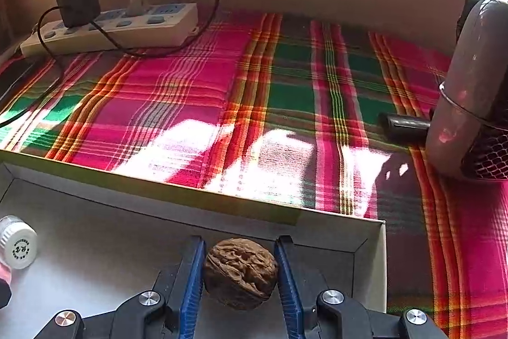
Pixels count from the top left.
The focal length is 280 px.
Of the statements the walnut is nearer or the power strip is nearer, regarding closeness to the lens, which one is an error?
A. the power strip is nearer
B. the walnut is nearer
A
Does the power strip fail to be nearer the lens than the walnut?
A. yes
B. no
A
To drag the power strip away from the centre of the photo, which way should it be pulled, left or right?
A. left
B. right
A
